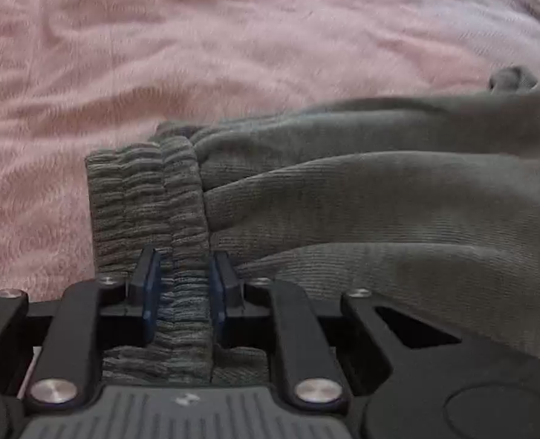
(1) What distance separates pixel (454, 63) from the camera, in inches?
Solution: 14.4
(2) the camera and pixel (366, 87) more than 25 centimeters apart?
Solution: yes
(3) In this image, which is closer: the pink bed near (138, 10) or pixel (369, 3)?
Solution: pink bed near (138, 10)
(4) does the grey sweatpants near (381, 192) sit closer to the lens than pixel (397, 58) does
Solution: yes
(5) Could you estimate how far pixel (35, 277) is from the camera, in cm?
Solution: 19.8
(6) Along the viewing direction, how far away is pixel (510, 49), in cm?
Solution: 39.0
